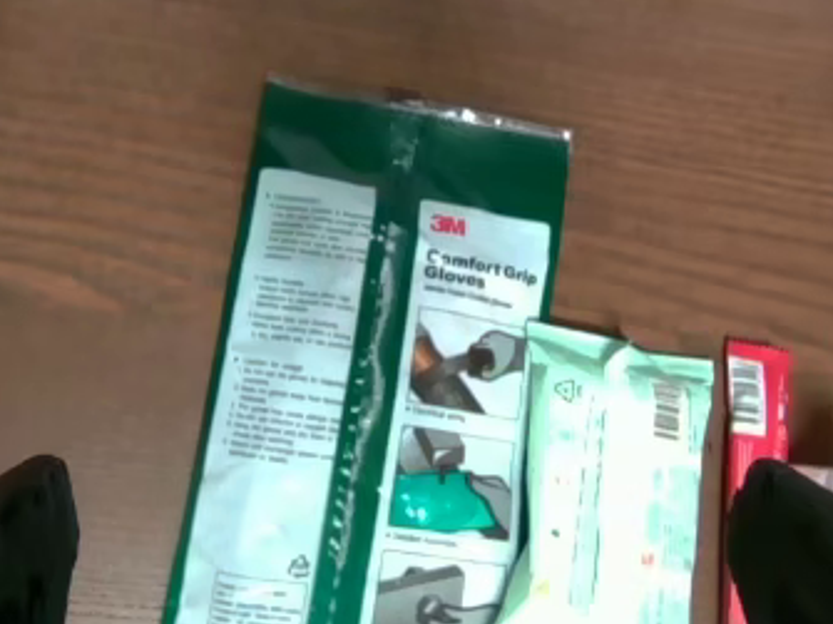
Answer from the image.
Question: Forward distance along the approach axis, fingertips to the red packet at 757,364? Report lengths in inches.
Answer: 8.7 inches.

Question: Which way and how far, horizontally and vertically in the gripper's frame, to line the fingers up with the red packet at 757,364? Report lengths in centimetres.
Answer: Right by 16.0 centimetres, down by 14.3 centimetres.

